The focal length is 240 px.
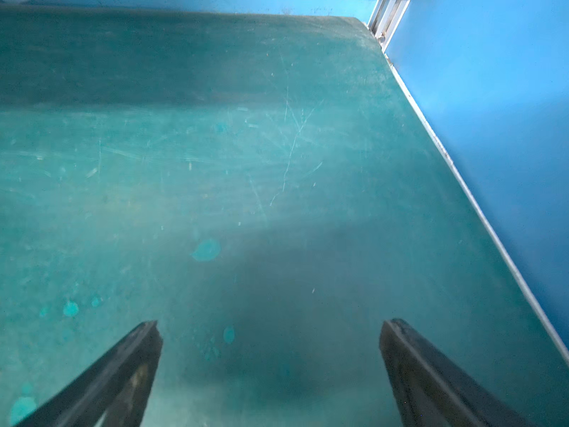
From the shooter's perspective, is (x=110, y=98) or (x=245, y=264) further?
(x=110, y=98)

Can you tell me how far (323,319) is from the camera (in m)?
0.171

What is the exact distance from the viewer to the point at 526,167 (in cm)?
24.7

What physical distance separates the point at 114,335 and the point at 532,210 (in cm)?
36.3

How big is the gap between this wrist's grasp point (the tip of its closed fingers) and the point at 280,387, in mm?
74

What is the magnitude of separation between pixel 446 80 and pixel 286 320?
1.118ft

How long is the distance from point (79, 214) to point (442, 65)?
43.0cm

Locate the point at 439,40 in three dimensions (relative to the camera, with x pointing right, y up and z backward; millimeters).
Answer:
(202, 212, -321)

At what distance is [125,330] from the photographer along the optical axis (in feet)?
0.476

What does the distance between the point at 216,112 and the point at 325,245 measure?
0.530 feet

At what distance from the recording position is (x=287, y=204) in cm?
20.6

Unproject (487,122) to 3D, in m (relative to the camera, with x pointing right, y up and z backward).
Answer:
(0.222, 0.094, -0.276)

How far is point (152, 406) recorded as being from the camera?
13.3 centimetres

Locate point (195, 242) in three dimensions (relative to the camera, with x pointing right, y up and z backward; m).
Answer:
(-0.068, -0.020, -0.176)

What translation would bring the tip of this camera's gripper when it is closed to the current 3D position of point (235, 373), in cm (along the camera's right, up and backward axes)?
(-2.4, -4.4, -5.1)

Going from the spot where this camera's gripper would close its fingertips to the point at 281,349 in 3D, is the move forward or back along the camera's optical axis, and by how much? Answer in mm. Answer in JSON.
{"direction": "forward", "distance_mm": 61}

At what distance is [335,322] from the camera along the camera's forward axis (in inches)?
6.79

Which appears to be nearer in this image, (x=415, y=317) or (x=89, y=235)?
(x=89, y=235)

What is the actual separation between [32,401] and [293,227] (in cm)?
18.2

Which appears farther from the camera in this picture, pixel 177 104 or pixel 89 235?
pixel 177 104

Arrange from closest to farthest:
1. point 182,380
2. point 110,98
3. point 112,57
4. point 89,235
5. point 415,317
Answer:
point 182,380
point 89,235
point 415,317
point 110,98
point 112,57

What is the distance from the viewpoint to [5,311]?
13.6cm

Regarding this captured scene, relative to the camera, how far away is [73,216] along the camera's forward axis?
6.56 inches

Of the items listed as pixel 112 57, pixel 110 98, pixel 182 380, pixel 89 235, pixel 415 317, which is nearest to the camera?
pixel 182 380

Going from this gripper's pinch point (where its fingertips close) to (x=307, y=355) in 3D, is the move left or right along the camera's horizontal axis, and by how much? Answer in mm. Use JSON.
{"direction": "right", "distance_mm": 21}

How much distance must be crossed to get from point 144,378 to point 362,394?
131 millimetres

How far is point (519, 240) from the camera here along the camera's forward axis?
0.852 feet
